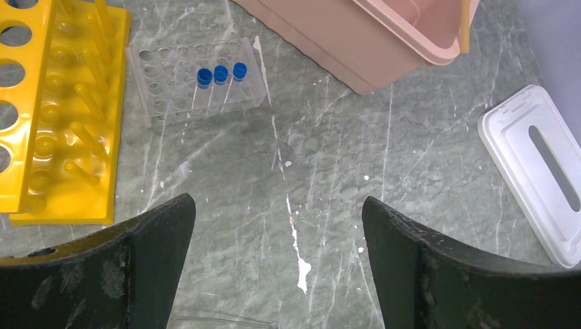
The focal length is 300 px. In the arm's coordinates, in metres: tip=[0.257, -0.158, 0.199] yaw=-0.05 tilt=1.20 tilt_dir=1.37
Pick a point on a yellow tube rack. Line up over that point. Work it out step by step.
Yellow tube rack: pixel (59, 142)
Where the gripper would land: (221, 228)
Error right in the image ~ -0.158 m
Error up in the image ~ 0.071 m
Image right, in the arm's axes = (cos(yaw), sin(yaw)) = (cos(-0.05), sin(-0.05)) = (0.999, -0.050)
Image up, in the arm's axes = (-sin(yaw), cos(yaw)) = (0.050, 0.999)
Move = error right * image right + error up * image up = -0.158 * (0.999, -0.050) + 0.071 * (0.050, 0.999) = (-0.154, 0.079) m
Goal = tip + move = (0.257, -0.158) + (-0.154, 0.079) = (0.103, -0.079) m
Length of the move = sqrt((-0.154)**2 + 0.079**2) = 0.173 m
Lined up before moving (within 0.02 m)? 0.173 >= 0.02, so no
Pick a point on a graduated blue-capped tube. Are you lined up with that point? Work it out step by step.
Graduated blue-capped tube: pixel (238, 72)
Where the gripper would land: (221, 228)
Error right in the image ~ -0.007 m (measured parallel to the ground, though from here the point appears right of the landing spot)
Error up in the image ~ 0.137 m
Image right, in the arm's axes = (cos(yaw), sin(yaw)) = (cos(-0.05), sin(-0.05)) = (0.999, -0.050)
Image up, in the arm's axes = (-sin(yaw), cos(yaw)) = (0.050, 0.999)
Move = error right * image right + error up * image up = -0.007 * (0.999, -0.050) + 0.137 * (0.050, 0.999) = (0.000, 0.137) m
Goal = tip + move = (0.257, -0.158) + (0.000, 0.137) = (0.257, -0.021) m
Length of the move = sqrt(0.000**2 + 0.137**2) = 0.137 m
Lined up (within 0.02 m)? 0.137 >= 0.02, so no
